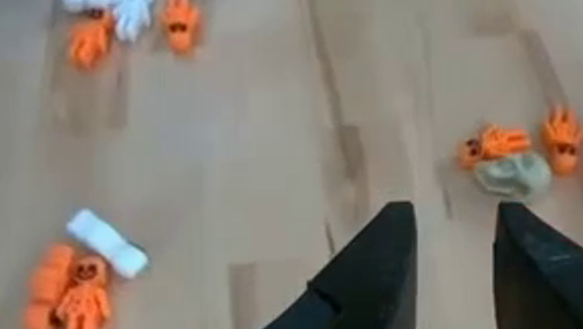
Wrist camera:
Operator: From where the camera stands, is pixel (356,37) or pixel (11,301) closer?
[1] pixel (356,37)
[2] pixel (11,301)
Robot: [2]
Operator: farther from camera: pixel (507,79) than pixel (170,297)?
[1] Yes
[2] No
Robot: [1]
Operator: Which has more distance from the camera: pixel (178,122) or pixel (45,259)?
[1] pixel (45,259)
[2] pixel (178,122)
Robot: [2]
